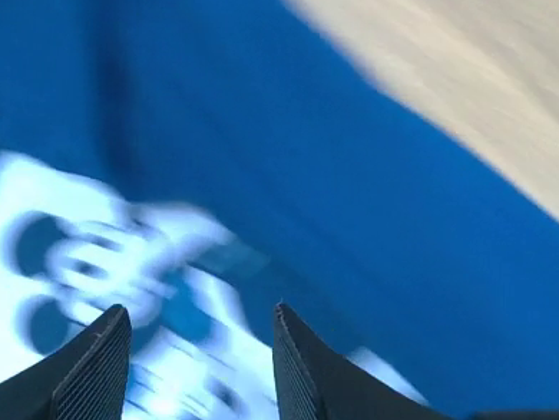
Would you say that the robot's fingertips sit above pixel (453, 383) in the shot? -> Yes.
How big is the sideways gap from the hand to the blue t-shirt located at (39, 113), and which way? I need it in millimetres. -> From here, 68 mm left.
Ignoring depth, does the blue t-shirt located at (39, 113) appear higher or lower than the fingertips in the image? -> In the image, the blue t-shirt located at (39, 113) appears higher than the fingertips.
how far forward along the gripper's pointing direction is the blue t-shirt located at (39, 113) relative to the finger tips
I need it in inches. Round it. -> I'd say 4 in.
